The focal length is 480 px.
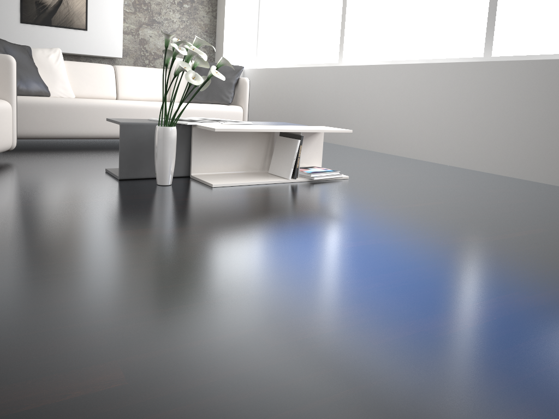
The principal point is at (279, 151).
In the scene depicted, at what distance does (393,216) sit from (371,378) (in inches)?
51.6

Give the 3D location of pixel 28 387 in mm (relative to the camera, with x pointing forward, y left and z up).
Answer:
(802, 418, -393)

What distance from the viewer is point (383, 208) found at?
2310 mm

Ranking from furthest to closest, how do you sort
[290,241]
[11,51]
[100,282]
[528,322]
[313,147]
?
[11,51] → [313,147] → [290,241] → [100,282] → [528,322]

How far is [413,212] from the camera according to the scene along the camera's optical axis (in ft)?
7.40

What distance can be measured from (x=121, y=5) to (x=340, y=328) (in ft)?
19.9

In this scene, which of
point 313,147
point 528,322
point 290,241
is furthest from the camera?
point 313,147

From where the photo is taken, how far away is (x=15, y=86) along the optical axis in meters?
3.04

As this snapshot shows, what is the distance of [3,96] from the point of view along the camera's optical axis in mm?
3006

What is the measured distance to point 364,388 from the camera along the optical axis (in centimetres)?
86

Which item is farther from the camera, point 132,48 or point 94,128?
point 132,48

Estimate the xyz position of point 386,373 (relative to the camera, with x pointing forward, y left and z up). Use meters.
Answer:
(0.91, -0.20, -0.42)

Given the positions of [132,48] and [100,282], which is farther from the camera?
[132,48]

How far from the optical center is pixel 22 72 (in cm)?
380

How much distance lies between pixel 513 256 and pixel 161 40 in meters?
6.07

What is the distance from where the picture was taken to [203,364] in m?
0.90

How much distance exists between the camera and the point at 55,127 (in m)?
3.77

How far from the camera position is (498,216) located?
7.49 feet

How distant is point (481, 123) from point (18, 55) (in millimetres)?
3741

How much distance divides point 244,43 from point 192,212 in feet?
18.2

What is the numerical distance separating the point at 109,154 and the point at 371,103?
2625mm

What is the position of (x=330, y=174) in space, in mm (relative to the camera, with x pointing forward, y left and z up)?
(3001, -319, -144)

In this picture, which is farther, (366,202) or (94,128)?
(94,128)
